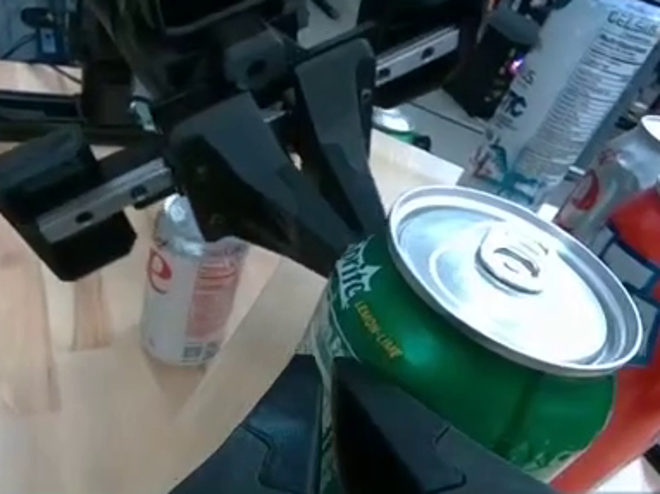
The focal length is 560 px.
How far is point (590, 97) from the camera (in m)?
0.31
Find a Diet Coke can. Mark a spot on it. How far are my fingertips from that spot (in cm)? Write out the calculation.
Where the fingertips would meet: at (339, 383), depth: about 10.9 cm
Diet Coke can: at (193, 267), depth: about 34.3 cm
Forward = object depth - fingertip depth = 34.3 - 10.9 = 23.4 cm
Right of the fingertips: about -6.6 cm
Down from the fingertips: about -3.1 cm
Total distance = sqrt(forward^2 + right^2 + down^2) = sqrt(23.4^2 + (-6.6)^2 + (-3.1)^2) = 24.5 cm
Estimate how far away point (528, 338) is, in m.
0.10
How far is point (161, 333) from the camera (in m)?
0.39
